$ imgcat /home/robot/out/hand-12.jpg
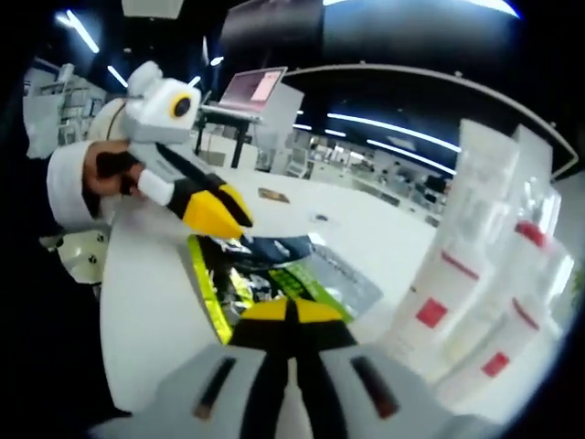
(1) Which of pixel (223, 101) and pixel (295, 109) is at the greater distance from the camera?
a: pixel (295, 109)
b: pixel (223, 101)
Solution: a: pixel (295, 109)
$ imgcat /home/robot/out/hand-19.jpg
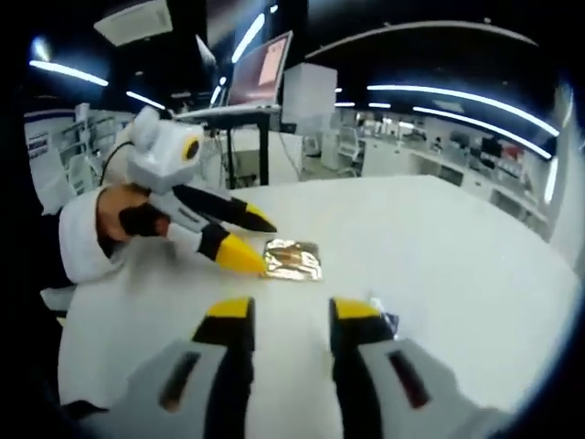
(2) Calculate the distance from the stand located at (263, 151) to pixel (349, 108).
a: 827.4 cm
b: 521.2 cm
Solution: b: 521.2 cm
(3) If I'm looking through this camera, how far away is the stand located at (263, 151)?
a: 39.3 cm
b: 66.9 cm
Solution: b: 66.9 cm
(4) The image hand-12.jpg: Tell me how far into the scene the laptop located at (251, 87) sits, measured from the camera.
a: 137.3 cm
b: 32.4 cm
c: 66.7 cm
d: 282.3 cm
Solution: c: 66.7 cm
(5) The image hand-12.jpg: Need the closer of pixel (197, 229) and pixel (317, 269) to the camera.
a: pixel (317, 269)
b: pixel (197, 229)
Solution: b: pixel (197, 229)
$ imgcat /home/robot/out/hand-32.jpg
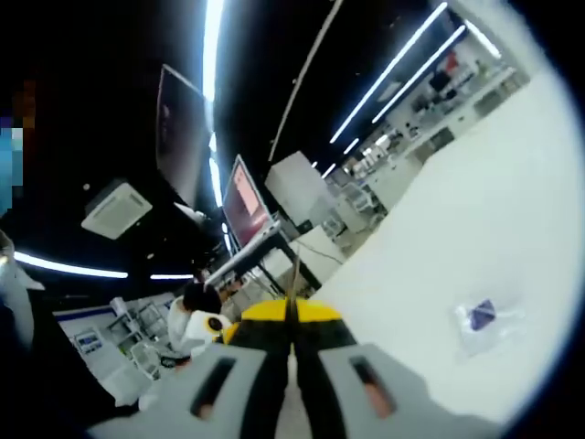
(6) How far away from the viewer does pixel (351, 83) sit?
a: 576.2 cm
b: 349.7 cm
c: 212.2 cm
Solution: b: 349.7 cm
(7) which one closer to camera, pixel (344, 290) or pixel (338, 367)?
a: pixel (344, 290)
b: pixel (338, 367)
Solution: b: pixel (338, 367)
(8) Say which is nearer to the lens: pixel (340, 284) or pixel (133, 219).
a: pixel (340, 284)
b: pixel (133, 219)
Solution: a: pixel (340, 284)
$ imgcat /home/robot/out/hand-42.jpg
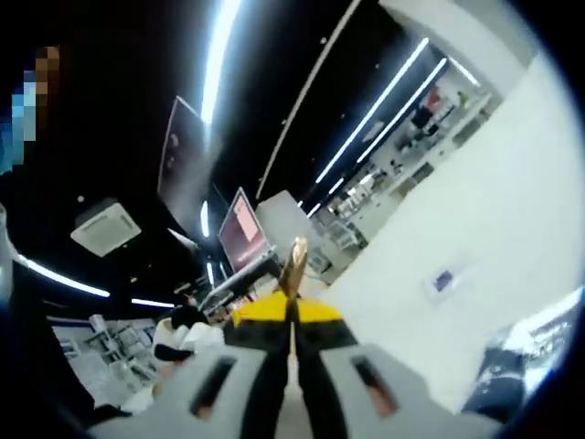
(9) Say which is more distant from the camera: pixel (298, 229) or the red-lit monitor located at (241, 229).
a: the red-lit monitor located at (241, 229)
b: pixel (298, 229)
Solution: b: pixel (298, 229)
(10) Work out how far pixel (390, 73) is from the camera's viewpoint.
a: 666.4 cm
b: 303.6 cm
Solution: b: 303.6 cm
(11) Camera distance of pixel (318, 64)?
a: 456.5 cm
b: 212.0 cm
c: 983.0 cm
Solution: b: 212.0 cm
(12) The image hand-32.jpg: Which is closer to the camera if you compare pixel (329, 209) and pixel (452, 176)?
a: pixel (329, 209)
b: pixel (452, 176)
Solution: b: pixel (452, 176)
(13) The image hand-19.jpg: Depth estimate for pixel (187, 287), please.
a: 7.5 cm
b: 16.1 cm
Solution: b: 16.1 cm
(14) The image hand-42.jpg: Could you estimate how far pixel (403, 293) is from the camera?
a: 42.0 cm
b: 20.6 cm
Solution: b: 20.6 cm
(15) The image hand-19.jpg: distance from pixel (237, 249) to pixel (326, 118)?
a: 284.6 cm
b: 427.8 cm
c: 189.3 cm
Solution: b: 427.8 cm
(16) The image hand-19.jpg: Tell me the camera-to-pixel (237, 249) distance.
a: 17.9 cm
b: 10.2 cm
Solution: a: 17.9 cm
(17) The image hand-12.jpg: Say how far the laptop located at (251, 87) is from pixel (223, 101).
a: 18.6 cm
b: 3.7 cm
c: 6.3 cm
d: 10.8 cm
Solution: a: 18.6 cm
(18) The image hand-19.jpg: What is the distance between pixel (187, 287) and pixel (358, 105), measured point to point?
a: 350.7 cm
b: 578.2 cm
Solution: b: 578.2 cm
